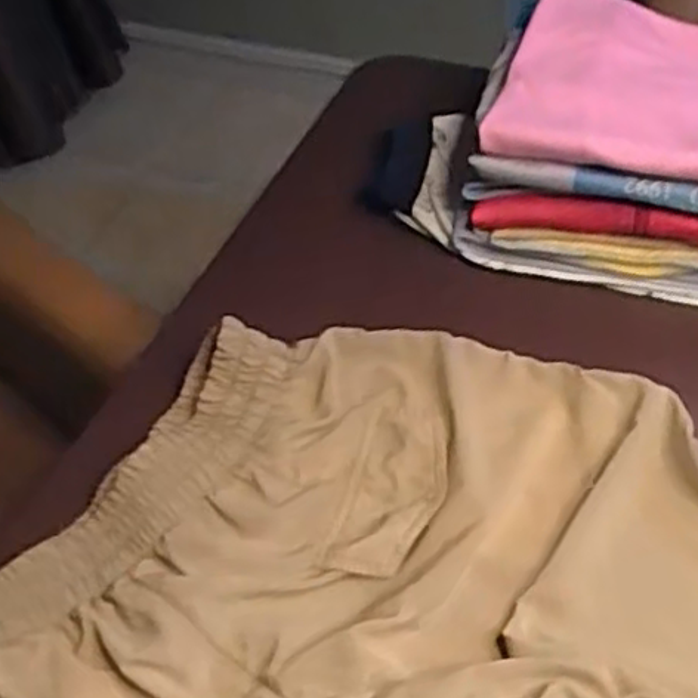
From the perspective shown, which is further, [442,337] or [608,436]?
[442,337]

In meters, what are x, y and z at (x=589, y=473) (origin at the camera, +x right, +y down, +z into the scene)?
(0.147, 0.076, 0.578)

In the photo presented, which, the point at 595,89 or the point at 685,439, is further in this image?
the point at 595,89

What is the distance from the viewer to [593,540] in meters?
0.550

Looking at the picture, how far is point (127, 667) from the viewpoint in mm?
519

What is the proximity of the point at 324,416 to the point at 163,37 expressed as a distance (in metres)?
1.741

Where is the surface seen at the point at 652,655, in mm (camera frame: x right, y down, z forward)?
(163, 164, 505)

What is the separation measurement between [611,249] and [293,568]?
0.316 meters

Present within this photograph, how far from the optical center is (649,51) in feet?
2.313

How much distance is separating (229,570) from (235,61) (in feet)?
5.776

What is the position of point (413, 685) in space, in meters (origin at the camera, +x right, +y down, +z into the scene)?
(0.034, 0.174, 0.501)

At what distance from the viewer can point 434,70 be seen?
2.792 ft

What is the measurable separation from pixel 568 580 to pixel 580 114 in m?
0.317

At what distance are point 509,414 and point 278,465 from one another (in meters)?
0.147

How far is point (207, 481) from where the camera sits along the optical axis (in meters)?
0.598

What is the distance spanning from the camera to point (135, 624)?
53.6 centimetres

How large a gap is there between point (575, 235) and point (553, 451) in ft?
0.563

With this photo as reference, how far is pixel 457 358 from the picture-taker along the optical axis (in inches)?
25.29

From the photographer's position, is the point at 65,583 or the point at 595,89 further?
the point at 595,89

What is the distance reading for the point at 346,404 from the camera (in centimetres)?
63.3

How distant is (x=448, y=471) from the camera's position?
587mm

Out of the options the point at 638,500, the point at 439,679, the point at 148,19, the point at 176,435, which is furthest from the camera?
the point at 148,19

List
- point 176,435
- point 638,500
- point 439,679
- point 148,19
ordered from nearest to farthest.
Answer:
1. point 439,679
2. point 638,500
3. point 176,435
4. point 148,19
